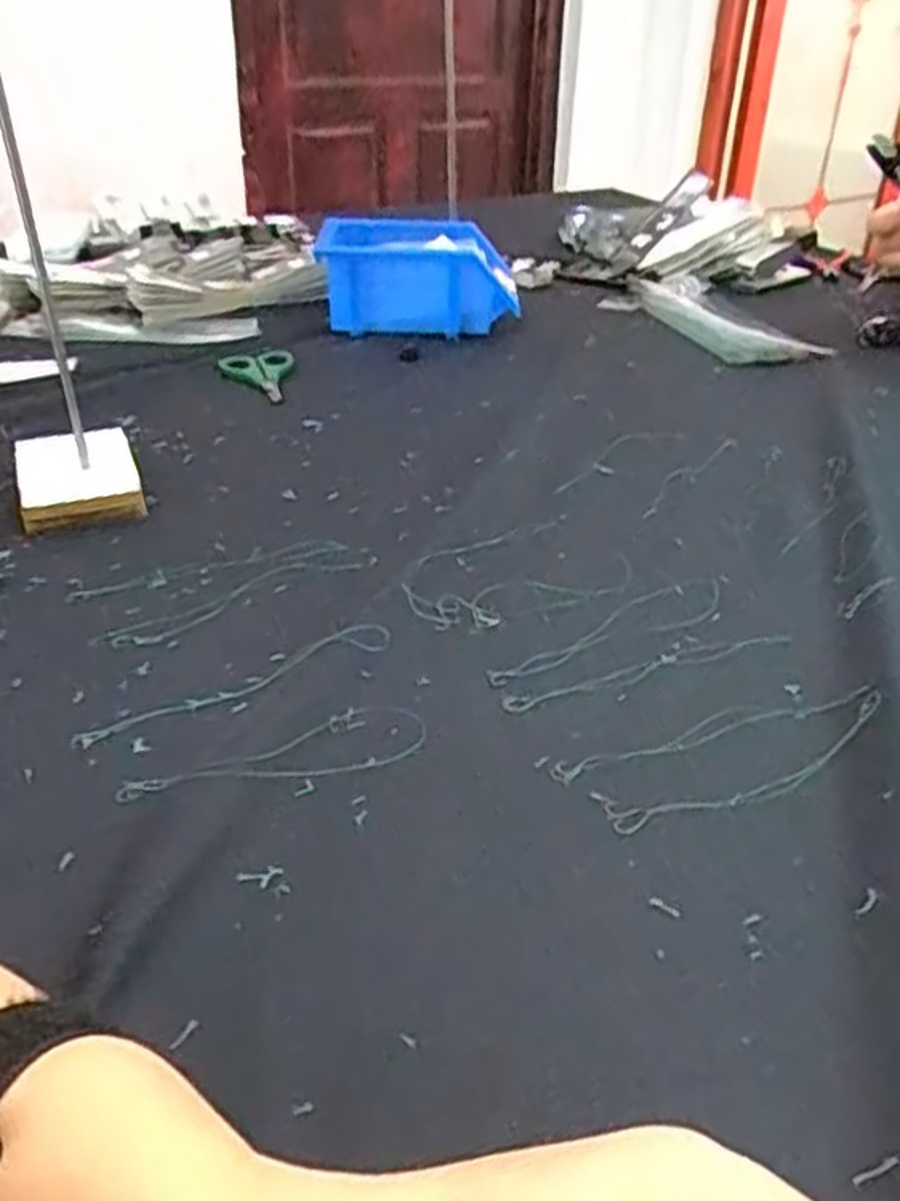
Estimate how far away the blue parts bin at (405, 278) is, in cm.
90.6
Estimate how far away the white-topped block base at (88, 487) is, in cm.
60.8
